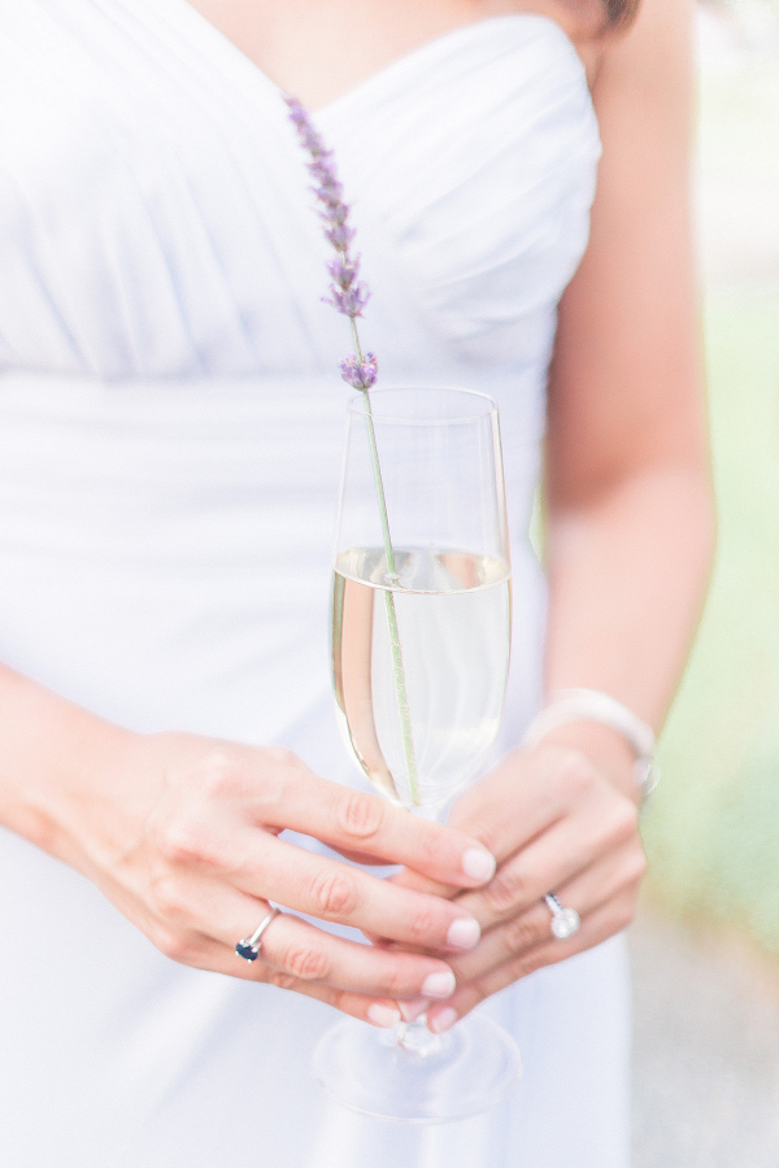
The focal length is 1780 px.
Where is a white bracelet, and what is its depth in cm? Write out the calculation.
Location: (606, 717)
Opposite edges: (549, 702), (658, 768)
Size in the image = sqrt((658 - 549)**2 + (768 - 702)**2) = 127 px
Actual size ~ 4.7 cm
Depth = focal length * actual size / size in the image = 1780 * 4.7 / 127 = 65.9 cm
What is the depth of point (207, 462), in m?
0.648
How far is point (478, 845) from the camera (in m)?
0.543
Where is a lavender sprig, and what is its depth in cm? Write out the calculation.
Location: (357, 371)
Opposite edges: (290, 96), (420, 802)
Size in the image = sqrt((420 - 290)**2 + (802 - 96)**2) = 718 px
Actual size ~ 18.9 cm
Depth = focal length * actual size / size in the image = 1780 * 18.9 / 718 = 46.9 cm
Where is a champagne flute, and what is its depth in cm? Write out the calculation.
Location: (418, 689)
Opposite edges: (418, 1120), (423, 388)
Size in the image = sqrt((423 - 418)**2 + (1120 - 388)**2) = 732 px
Actual size ~ 22.3 cm
Depth = focal length * actual size / size in the image = 1780 * 22.3 / 732 = 54.2 cm
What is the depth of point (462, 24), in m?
0.666
